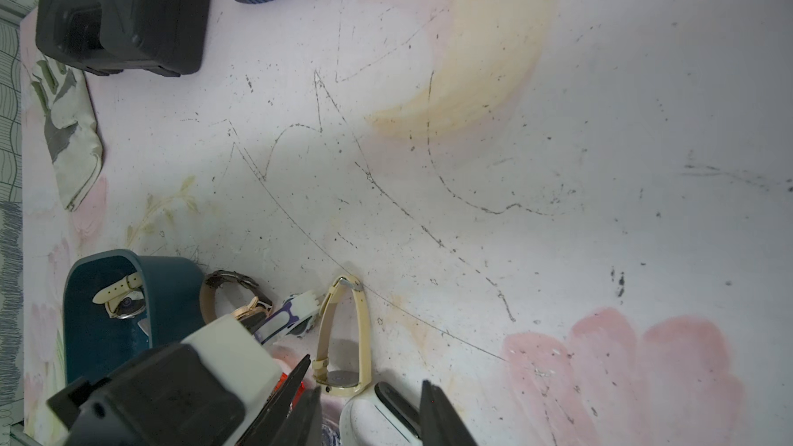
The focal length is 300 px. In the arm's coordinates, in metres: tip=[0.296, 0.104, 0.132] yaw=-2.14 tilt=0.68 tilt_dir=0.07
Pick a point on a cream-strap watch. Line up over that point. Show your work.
Cream-strap watch: pixel (121, 296)
Where the gripper would land: (445, 326)
Error right in the image ≈ -0.330 m
Error up in the image ≈ 0.001 m
Image right, in the arm's axes = (cos(yaw), sin(yaw)) = (cos(-2.14), sin(-2.14)) = (-0.539, -0.842)
Image up, in the arm's axes = (-sin(yaw), cos(yaw)) = (0.842, -0.539)
Move = error right * image right + error up * image up = -0.330 * (-0.539, -0.842) + 0.001 * (0.842, -0.539) = (0.179, 0.277) m
New position = tip + move = (0.296, 0.104) + (0.179, 0.277) = (0.475, 0.381) m
Distance to move = sqrt(0.179^2 + 0.277^2) = 0.330 m
Lined up before the move (within 0.02 m)? 0.330 >= 0.02, so no
